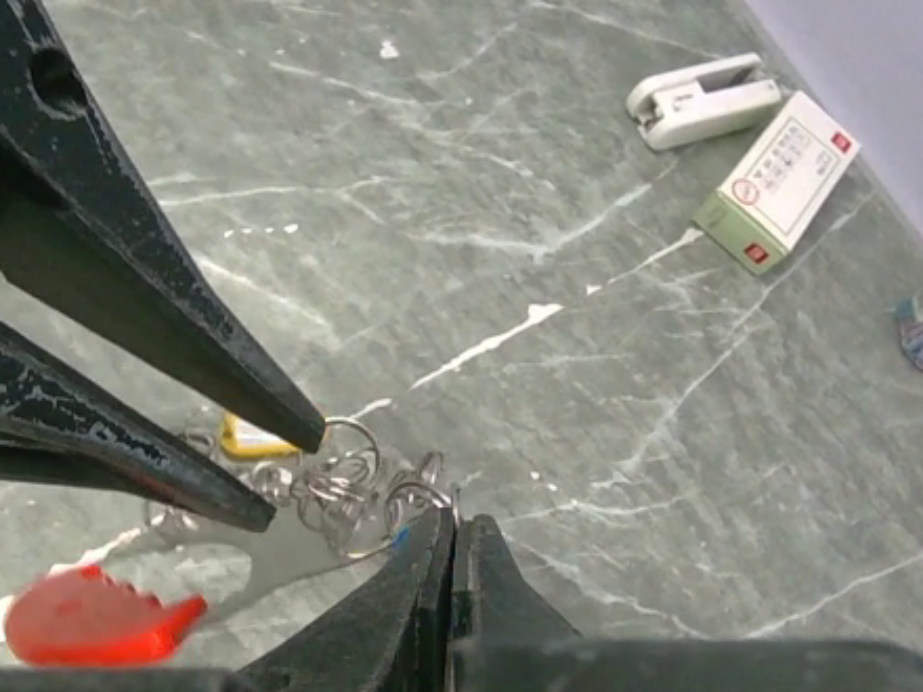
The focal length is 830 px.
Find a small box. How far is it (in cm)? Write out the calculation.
Pixel: (766, 202)
Endpoints: (745, 156), (815, 213)
Span in pixels = √((815 - 745)² + (213 - 156)²) = 90 px
Actual span ≈ 5.4 cm
Depth = focal length × actual span / span in pixels = 830 × 5.4 / 90 = 49.8 cm
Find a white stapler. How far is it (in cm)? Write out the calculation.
Pixel: (701, 101)
Endpoints: (694, 65), (713, 135)
Span in pixels = √((713 - 694)² + (135 - 65)²) = 73 px
Actual span ≈ 4.4 cm
Depth = focal length × actual span / span in pixels = 830 × 4.4 / 73 = 50.0 cm
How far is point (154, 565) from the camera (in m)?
0.342
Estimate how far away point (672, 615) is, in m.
0.411
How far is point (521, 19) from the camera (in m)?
0.513
